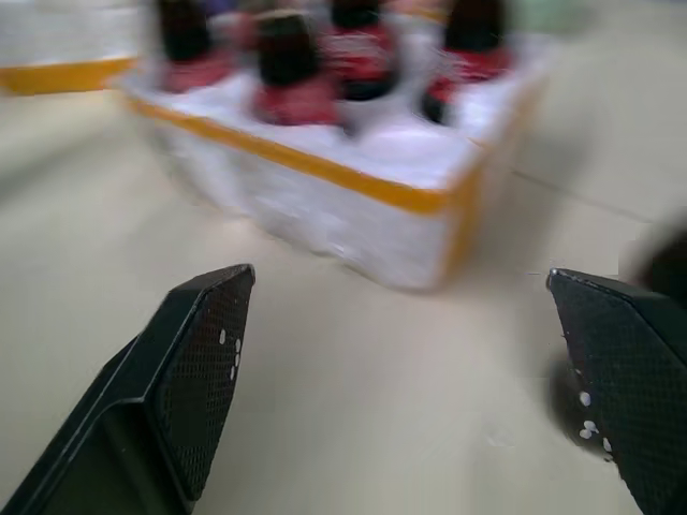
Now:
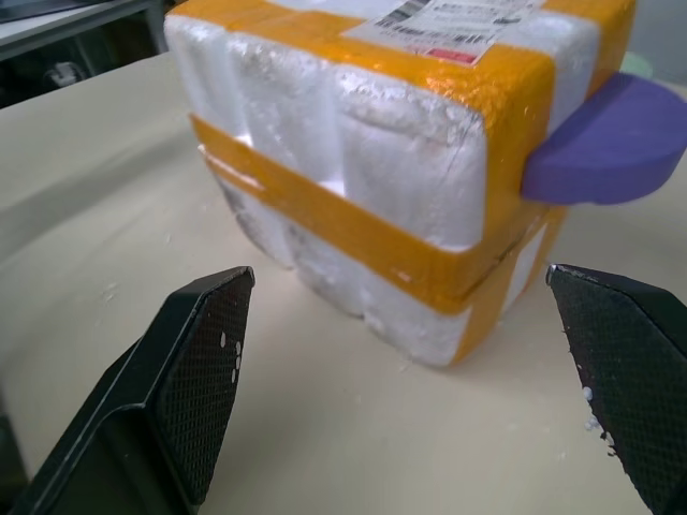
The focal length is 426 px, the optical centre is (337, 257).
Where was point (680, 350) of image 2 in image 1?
on the gripper
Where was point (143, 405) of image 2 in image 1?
on the gripper
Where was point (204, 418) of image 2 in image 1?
on the gripper
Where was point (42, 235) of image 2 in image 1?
out of view
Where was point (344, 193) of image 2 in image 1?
moved
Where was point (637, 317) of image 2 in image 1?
on the gripper
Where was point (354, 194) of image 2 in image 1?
moved
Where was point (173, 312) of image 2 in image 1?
on the gripper
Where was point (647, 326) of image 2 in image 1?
on the gripper
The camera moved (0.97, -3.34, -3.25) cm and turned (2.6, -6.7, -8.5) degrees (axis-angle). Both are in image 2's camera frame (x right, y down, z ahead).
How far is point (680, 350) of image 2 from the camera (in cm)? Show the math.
In image 1: it moves with the camera, so can't triangulate
Depth by eye ≈ 6.2 cm
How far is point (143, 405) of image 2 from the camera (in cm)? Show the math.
In image 1: it moves with the camera, so can't triangulate
Depth by eye ≈ 5.6 cm
